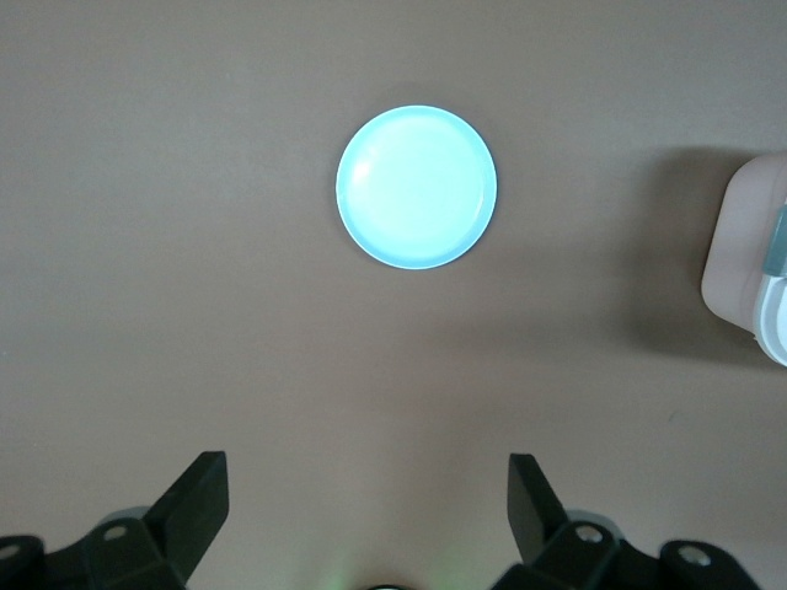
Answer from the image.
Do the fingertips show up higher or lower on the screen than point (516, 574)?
higher
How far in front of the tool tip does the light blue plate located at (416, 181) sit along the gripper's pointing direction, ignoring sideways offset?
41.2 cm
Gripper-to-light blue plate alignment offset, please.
right by 3.2 cm, up by 16.7 cm
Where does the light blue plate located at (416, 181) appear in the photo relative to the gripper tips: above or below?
above
